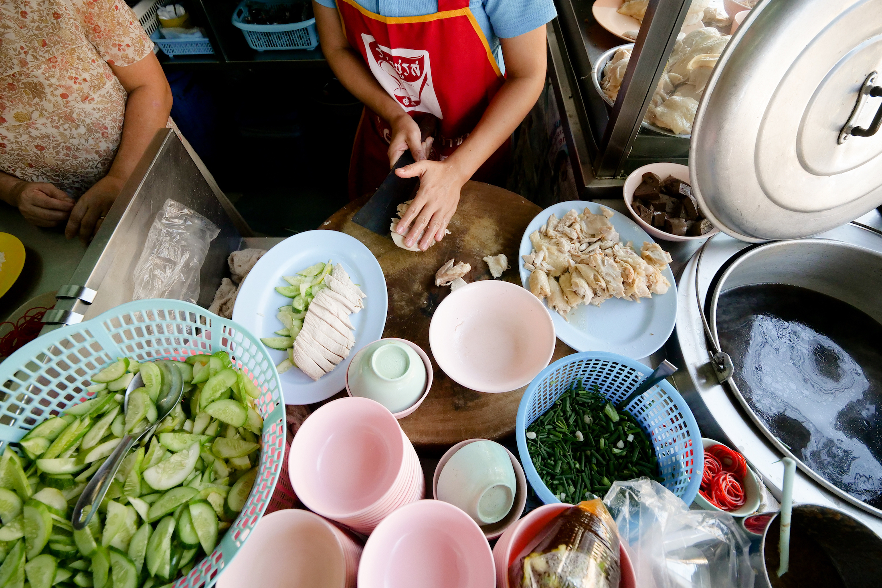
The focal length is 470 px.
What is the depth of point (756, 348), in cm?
66.4
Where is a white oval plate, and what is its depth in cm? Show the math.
Pixel: (270, 301)
Edges: (291, 403), (326, 230)
Apparent size = sqrt((326 - 291)**2 + (403 - 230)**2) = 177 px
Actual size ~ 25.7 cm
Distance = focal length * actual size / apparent size = 470 * 25.7 / 177 = 68.2 cm
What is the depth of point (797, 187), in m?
0.55
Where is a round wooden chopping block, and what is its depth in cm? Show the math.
Pixel: (420, 301)
Edges: (452, 443), (462, 187)
Apparent size = sqrt((462 - 452)**2 + (443 - 187)**2) = 256 px
Actual size ~ 38.9 cm
Distance = focal length * actual size / apparent size = 470 * 38.9 / 256 = 71.4 cm
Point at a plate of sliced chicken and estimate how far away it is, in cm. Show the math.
Pixel: (314, 310)
Edges: (298, 403), (326, 232)
Apparent size = sqrt((326 - 298)**2 + (403 - 232)**2) = 173 px
Actual size ~ 24.6 cm
Distance = focal length * actual size / apparent size = 470 * 24.6 / 173 = 66.8 cm
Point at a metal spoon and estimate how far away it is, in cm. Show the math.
Pixel: (127, 443)
Edges: (74, 527), (177, 368)
Apparent size = sqrt((177 - 74)**2 + (527 - 368)**2) = 189 px
Actual size ~ 17.3 cm
Distance = focal length * actual size / apparent size = 470 * 17.3 / 189 = 43.0 cm
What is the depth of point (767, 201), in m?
0.55
